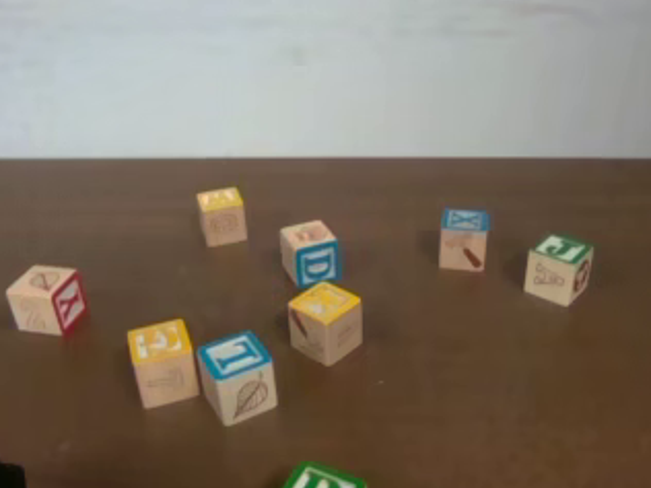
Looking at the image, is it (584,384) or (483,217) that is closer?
(584,384)

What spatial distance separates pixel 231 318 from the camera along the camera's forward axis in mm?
417

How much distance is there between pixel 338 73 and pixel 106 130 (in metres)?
0.230

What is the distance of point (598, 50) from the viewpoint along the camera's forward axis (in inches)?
21.93

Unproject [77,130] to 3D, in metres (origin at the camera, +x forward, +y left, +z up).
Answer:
(0.639, 0.237, 0.108)

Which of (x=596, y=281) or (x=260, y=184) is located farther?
(x=260, y=184)

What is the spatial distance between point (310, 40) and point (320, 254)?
0.762ft

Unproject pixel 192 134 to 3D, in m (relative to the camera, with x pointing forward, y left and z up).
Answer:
(0.631, 0.125, 0.103)

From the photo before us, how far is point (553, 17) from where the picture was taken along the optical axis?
0.547 meters

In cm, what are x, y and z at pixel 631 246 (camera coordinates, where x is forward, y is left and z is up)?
(47.3, -21.8, -0.1)

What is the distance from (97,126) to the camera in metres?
0.634

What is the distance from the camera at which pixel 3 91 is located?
24.56 inches

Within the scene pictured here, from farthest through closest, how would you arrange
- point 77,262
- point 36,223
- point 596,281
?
1. point 36,223
2. point 77,262
3. point 596,281

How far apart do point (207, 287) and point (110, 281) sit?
2.75 inches

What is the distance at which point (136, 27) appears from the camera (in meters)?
0.583

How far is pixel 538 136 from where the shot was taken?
602 millimetres

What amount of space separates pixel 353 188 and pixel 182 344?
0.265m

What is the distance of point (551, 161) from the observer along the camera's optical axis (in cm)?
60.2

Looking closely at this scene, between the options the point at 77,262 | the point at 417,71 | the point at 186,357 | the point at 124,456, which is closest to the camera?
the point at 124,456

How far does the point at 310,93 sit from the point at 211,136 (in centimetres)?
10.4

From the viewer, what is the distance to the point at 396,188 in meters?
0.568

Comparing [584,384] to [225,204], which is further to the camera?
[225,204]

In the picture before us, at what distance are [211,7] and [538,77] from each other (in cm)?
28.8
